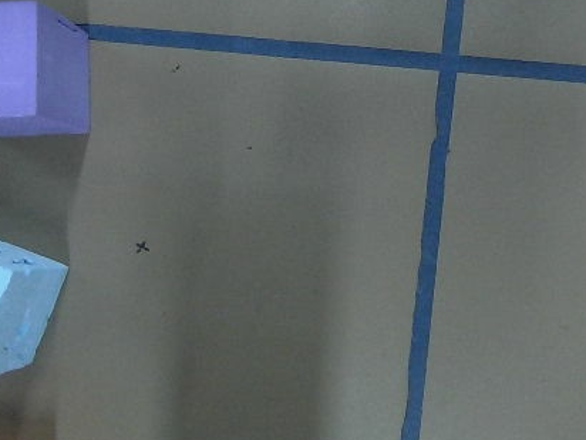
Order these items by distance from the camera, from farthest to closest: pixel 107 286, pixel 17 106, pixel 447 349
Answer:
pixel 107 286, pixel 447 349, pixel 17 106

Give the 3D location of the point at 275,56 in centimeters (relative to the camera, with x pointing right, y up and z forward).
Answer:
(-1.0, 9.5, 38.0)

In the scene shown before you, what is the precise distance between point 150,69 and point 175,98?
0.024 metres

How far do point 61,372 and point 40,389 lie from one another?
0.016 meters

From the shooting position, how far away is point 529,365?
1.176 feet

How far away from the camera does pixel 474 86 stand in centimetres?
36.4

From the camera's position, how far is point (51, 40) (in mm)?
352

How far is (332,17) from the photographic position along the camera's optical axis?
376mm

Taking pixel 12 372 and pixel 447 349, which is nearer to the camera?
pixel 447 349

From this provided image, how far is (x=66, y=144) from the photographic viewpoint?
15.68 inches

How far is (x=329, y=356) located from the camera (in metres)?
0.374

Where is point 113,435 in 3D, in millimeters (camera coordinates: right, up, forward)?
(-102, -122, 392)

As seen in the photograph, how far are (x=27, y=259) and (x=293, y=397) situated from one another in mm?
166

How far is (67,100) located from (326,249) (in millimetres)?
165

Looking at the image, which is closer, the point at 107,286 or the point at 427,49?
the point at 427,49

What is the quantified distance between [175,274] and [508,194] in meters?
0.195

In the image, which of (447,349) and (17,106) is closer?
(17,106)

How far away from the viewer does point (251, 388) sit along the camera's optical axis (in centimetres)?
38.0

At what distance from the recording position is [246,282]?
0.381 metres

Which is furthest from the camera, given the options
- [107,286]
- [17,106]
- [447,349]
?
[107,286]

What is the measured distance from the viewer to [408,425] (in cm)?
36.8

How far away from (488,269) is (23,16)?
0.279 meters

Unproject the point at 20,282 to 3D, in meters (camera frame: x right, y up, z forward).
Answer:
(-0.140, -0.032, 0.353)
